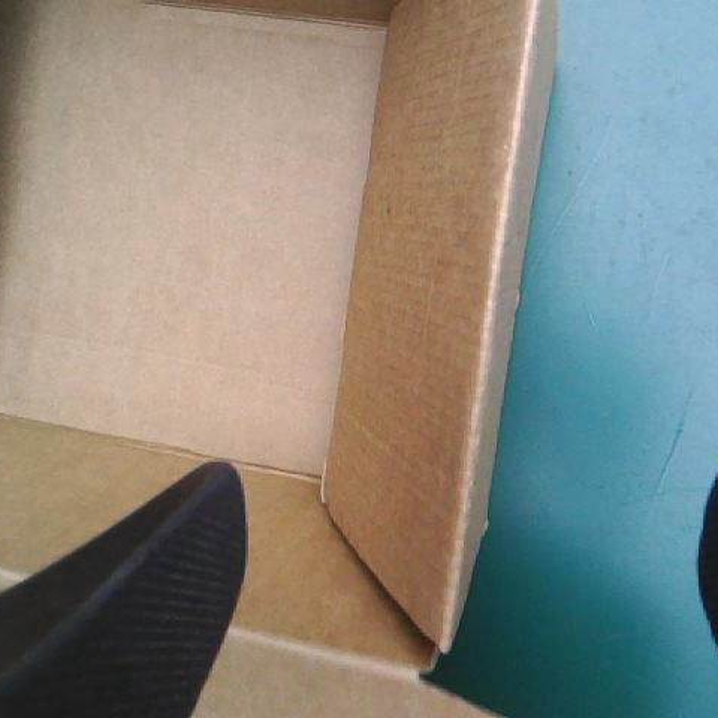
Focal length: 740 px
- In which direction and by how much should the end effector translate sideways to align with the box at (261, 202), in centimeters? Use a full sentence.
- The off-center distance of the box at (261, 202) from the gripper centerline is 8.5 cm to the left.
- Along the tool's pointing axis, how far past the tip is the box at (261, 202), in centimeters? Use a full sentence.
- Ignoring sideways offset, the box at (261, 202) is ahead of the fingertips along the gripper's pointing direction by 19.5 cm.
